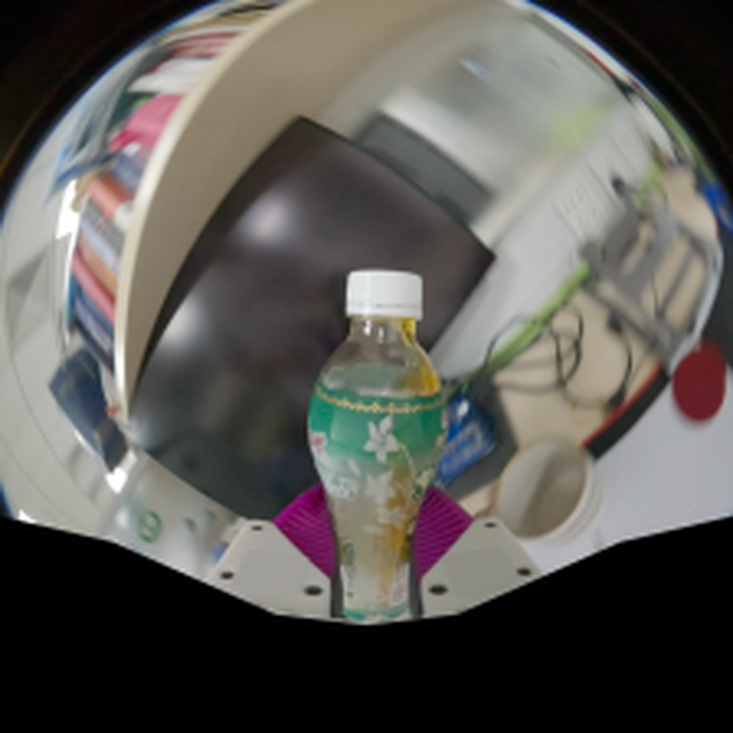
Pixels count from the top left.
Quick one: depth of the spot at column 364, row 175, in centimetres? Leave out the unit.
27.6

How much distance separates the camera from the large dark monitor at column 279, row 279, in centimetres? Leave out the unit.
30.9

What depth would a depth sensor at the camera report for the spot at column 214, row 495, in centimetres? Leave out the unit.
39.3

